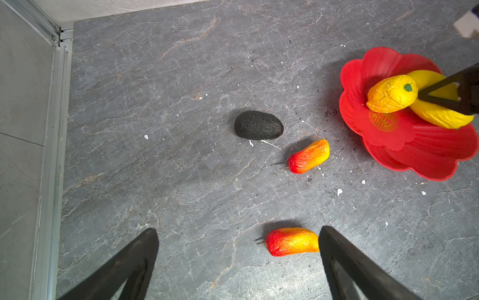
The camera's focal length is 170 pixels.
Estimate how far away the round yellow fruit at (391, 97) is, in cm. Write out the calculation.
True size ≈ 6.0 cm
Edges: (386, 78), (396, 110)
Size in the image = √((396 - 386)² + (110 - 78)²) = 34 px
Distance = focal length · true size / size in the image = 170 · 6.0 / 34 = 30.0 cm
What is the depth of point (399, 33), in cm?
43.5
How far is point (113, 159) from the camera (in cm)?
31.8
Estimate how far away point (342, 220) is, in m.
0.295
